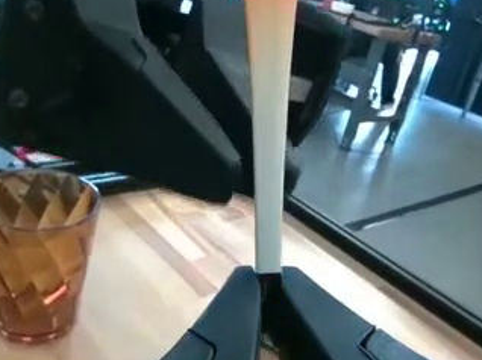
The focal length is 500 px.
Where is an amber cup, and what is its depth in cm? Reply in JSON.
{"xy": [35, 206], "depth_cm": 38.3}
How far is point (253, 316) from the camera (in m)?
0.081
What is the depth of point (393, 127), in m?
3.704
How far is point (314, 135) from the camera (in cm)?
355.7
